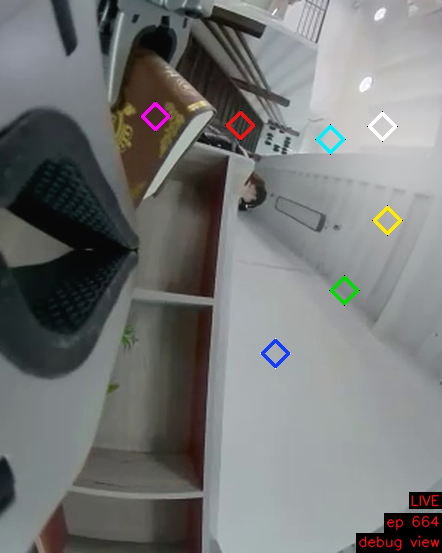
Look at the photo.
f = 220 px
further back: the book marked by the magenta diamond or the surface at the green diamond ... The surface at the green diamond
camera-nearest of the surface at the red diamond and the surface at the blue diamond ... The surface at the blue diamond
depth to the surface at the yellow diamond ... 1.54 metres
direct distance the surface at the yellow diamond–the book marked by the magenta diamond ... 2.04 metres
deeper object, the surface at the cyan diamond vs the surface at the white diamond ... The surface at the cyan diamond
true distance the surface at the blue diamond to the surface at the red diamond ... 5.15 metres
